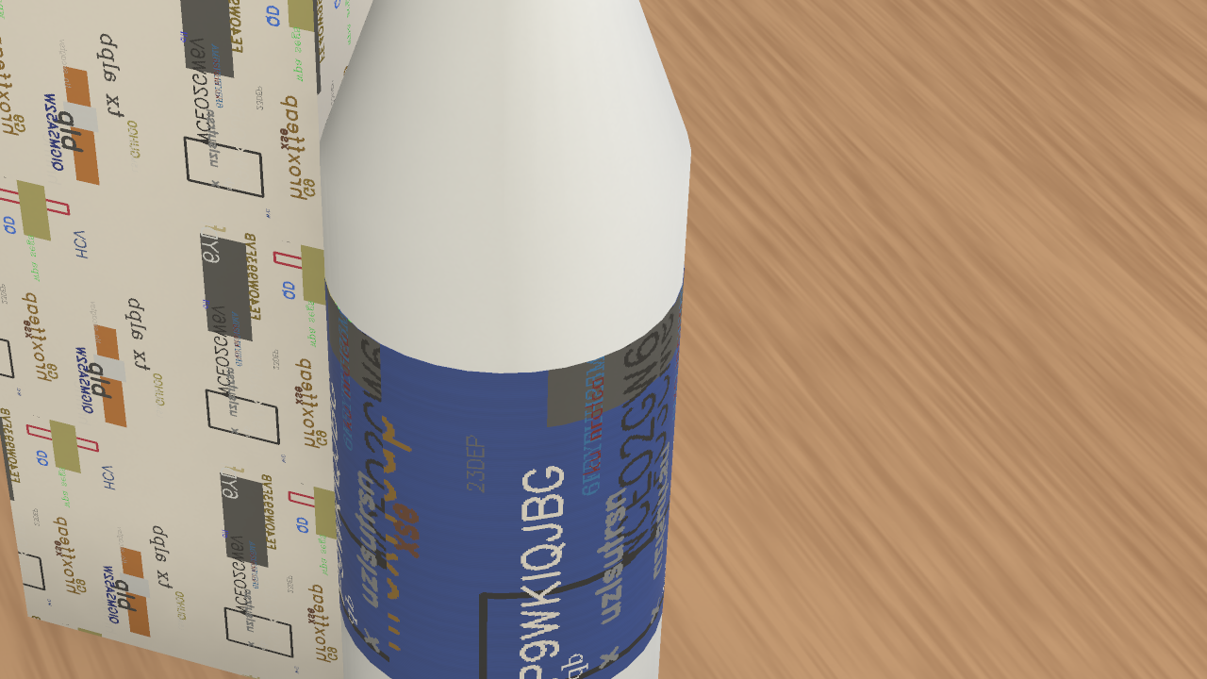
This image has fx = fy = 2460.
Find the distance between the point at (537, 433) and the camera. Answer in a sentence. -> Looking through the camera, the point at (537, 433) is about 39.6 cm away.
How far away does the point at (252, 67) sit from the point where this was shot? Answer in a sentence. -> The camera sees the point at (252, 67) at a depth of 40.2 cm.
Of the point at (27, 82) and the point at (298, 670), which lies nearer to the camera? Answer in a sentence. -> Between the point at (27, 82) and the point at (298, 670), the lens is nearest to the point at (27, 82).
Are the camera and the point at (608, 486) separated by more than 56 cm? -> no
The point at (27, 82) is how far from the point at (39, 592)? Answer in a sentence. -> The distance of the point at (39, 592) from the point at (27, 82) is about 12.4 cm.
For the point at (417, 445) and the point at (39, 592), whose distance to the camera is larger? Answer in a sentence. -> Between the point at (417, 445) and the point at (39, 592), the object deeper in the scene is the point at (39, 592).
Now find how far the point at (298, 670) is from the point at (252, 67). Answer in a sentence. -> Measured point to point, the point at (252, 67) and the point at (298, 670) are 13.8 cm apart.
